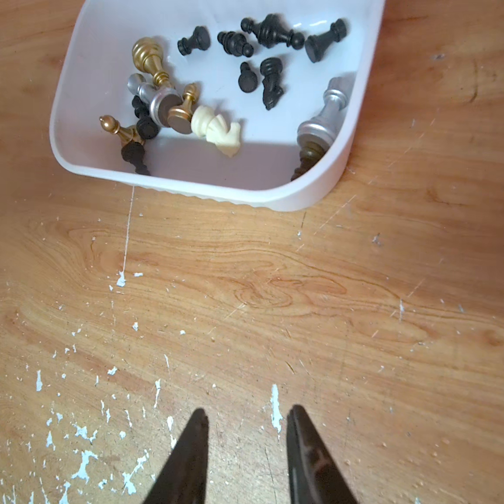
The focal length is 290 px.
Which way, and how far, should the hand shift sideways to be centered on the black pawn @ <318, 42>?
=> right 0.05 m
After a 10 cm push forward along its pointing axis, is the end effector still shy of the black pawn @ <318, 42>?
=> yes
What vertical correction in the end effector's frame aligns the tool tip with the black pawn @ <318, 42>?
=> up 0.12 m
